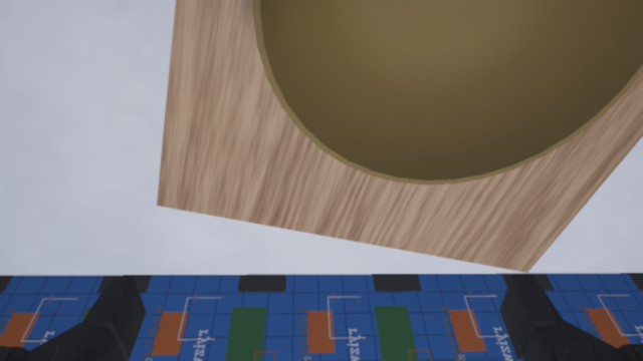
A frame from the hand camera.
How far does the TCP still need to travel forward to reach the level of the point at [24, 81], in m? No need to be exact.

0.16

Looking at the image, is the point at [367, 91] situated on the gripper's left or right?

right

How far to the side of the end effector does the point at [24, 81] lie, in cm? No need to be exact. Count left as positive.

17

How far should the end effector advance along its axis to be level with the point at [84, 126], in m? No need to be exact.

0.16

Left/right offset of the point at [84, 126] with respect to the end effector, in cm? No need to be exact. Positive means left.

14

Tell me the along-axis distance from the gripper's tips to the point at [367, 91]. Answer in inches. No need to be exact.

6

